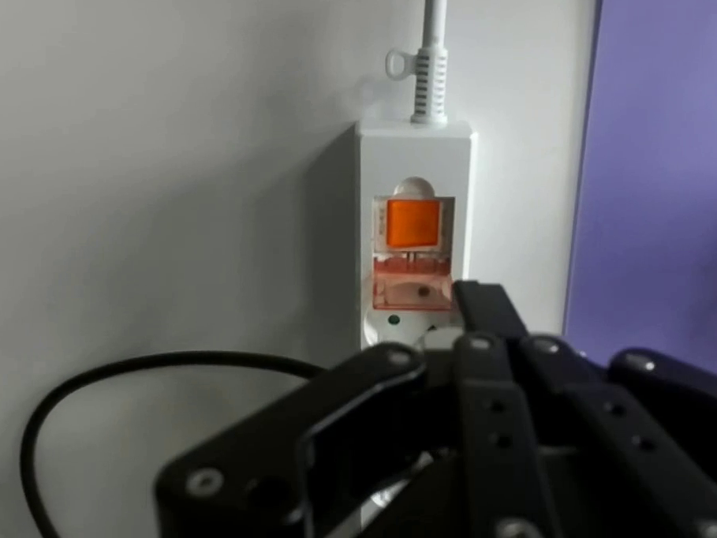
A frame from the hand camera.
The width of the orange switch is 22 mm.
